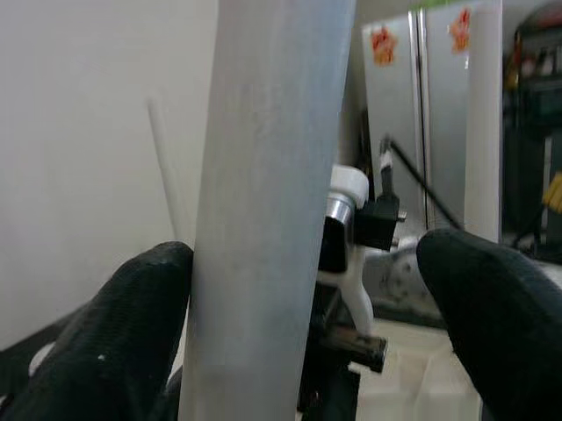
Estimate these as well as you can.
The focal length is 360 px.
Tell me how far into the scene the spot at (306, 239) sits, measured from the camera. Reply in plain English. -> The spot at (306, 239) lies at roughly 87mm from the camera.
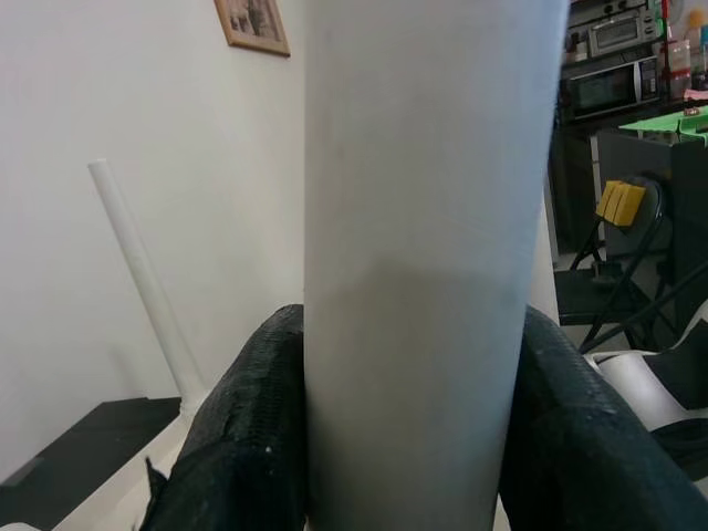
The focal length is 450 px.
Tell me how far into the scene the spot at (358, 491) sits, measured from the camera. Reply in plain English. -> The spot at (358, 491) lies at roughly 65mm from the camera.
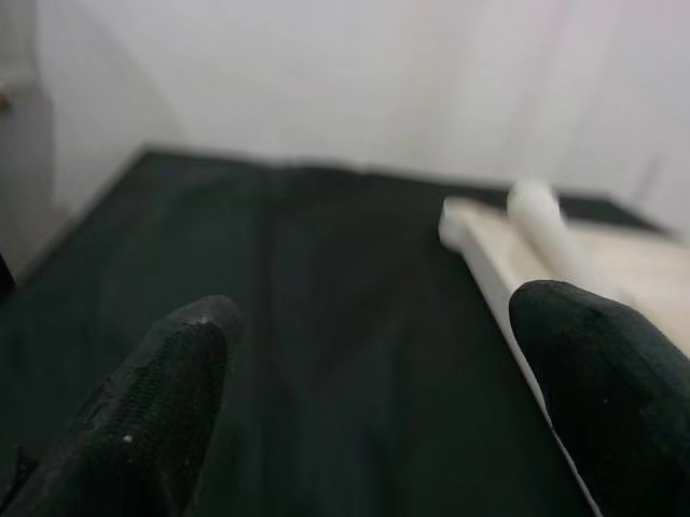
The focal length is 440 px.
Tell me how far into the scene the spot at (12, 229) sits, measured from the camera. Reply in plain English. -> The spot at (12, 229) lies at roughly 767mm from the camera.
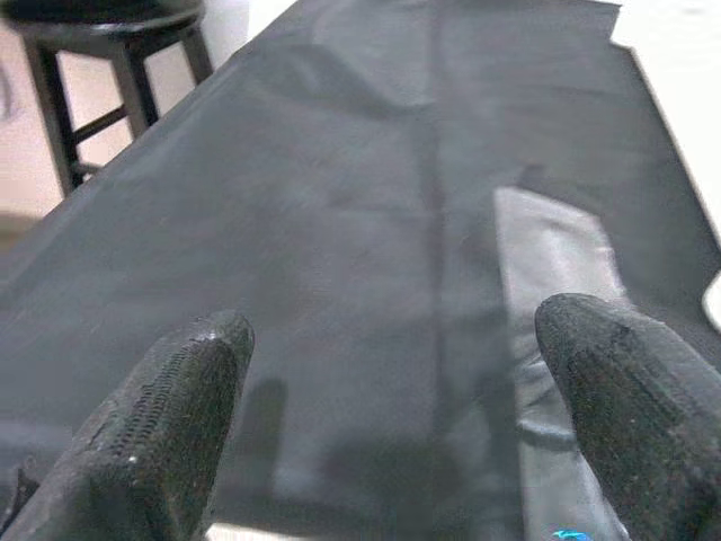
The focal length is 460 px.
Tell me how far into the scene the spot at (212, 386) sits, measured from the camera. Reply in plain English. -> The spot at (212, 386) lies at roughly 78mm from the camera.
